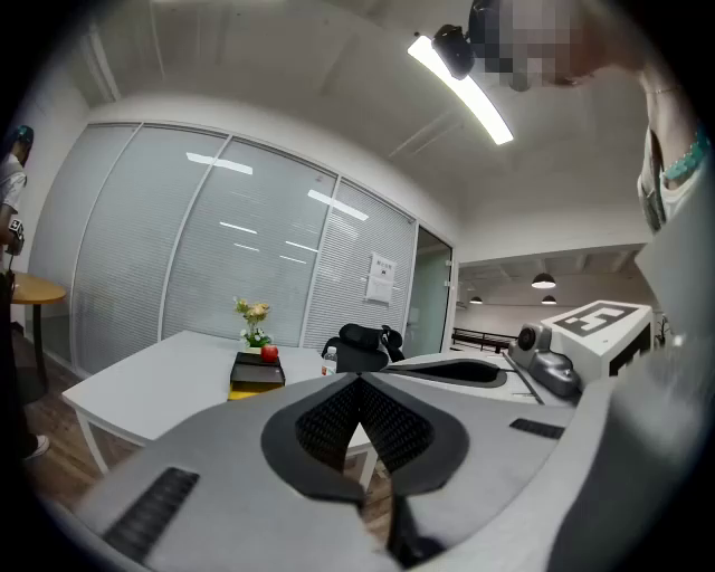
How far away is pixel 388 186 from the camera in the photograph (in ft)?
6.132

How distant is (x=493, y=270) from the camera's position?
3.471 metres

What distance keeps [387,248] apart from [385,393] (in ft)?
6.019

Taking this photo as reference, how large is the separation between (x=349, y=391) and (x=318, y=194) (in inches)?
66.94

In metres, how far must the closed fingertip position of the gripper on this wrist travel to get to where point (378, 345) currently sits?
1.036

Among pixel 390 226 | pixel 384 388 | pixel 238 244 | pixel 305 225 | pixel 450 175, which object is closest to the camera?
pixel 384 388

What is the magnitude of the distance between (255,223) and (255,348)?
0.958m

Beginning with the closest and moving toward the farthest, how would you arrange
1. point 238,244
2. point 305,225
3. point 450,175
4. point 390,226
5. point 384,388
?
point 384,388 < point 238,244 < point 305,225 < point 390,226 < point 450,175

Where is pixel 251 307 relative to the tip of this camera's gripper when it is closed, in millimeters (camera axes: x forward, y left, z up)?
(763, 628, -67)

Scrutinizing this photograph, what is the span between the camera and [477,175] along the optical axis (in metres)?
2.247

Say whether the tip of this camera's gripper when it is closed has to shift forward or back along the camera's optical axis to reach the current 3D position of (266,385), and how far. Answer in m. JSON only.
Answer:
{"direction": "forward", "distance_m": 0.469}

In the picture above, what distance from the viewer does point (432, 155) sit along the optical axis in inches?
85.22

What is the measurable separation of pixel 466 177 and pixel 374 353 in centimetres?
324.3

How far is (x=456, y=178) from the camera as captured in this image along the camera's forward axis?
246.9 centimetres

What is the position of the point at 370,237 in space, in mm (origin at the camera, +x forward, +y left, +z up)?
(1725, -113, 522)

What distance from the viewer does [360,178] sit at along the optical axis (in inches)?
66.33

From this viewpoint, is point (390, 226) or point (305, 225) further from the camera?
point (390, 226)

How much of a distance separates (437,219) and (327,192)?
5.460 ft

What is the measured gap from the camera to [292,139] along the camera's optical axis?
131.8cm

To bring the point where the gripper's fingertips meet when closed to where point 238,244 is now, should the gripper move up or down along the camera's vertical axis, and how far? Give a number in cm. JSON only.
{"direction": "up", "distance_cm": 38.6}

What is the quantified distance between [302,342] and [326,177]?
1.583m

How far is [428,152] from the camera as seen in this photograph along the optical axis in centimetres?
212.1

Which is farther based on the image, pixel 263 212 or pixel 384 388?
pixel 263 212

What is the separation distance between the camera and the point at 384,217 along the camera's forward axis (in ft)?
6.041

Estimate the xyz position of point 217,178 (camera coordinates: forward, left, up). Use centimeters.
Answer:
(100.9, 118.7, 91.0)

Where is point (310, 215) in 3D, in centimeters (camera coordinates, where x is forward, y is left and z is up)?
(141.3, 44.4, 64.7)

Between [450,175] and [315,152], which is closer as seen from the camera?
[315,152]
